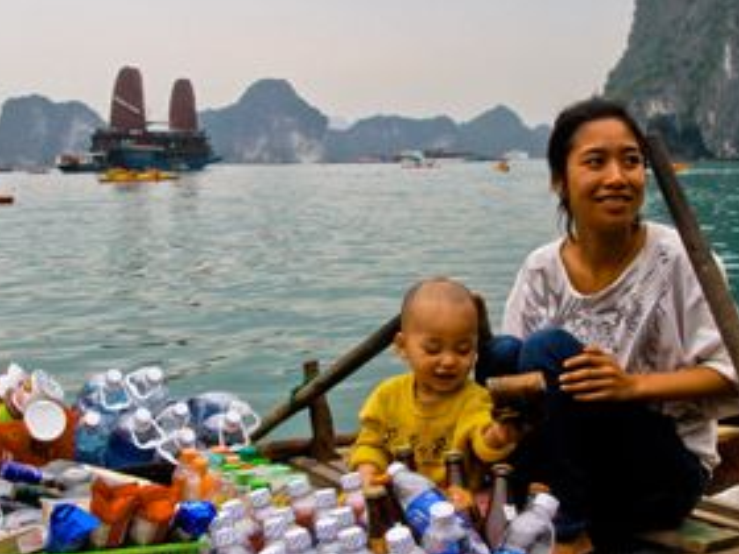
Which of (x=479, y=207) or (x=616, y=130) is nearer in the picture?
(x=616, y=130)

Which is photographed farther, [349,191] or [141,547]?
[349,191]

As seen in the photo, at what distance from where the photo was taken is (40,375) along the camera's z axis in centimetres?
379

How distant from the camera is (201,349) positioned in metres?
12.8

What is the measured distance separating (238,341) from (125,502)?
36.3 ft

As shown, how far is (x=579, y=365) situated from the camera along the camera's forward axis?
8.73ft

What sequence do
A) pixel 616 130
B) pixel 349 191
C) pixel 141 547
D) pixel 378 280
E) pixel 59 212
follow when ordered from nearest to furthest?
pixel 141 547 < pixel 616 130 < pixel 378 280 < pixel 59 212 < pixel 349 191

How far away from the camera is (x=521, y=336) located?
3186mm

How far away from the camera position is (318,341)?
510 inches

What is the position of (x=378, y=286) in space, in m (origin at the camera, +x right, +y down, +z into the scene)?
(0.14, 0.14, 17.77)

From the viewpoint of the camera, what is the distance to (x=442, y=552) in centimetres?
217

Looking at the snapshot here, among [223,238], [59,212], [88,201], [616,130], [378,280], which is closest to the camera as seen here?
[616,130]

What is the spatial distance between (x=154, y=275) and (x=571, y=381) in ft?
59.1

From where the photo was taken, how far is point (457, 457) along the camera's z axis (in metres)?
2.74

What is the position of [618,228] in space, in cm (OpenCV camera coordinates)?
(62, -12, 285)

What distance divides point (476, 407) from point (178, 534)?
39.8 inches

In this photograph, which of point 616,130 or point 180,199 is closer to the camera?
point 616,130

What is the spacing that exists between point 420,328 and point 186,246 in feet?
77.0

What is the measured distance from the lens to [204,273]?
20639 mm

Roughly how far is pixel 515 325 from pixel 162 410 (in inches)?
55.1

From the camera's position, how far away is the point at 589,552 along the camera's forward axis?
2873 mm

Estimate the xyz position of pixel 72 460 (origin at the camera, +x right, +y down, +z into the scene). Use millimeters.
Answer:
(-959, 592, 3659)

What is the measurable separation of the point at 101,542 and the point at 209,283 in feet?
55.6
